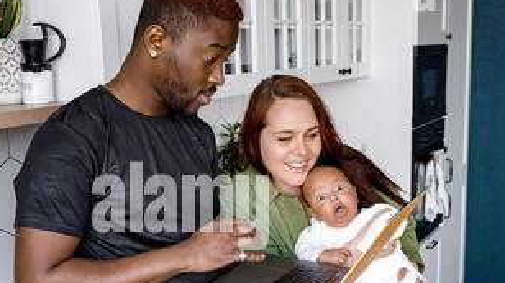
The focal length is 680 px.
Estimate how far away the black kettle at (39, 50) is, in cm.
151.5
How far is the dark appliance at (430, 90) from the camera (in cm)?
309.2
